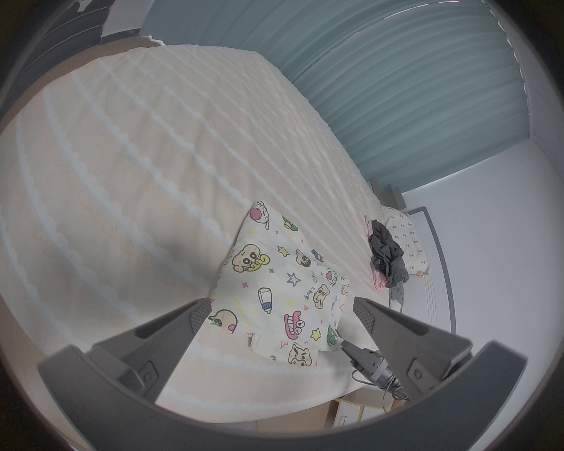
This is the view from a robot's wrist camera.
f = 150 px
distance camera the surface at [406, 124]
Roughly 94.9 centimetres
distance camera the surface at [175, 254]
Roughly 16.7 centimetres
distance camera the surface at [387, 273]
Roughly 60.3 centimetres
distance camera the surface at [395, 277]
Roughly 63.7 centimetres
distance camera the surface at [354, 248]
Roughly 56.2 centimetres
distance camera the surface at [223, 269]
Roughly 19.0 centimetres
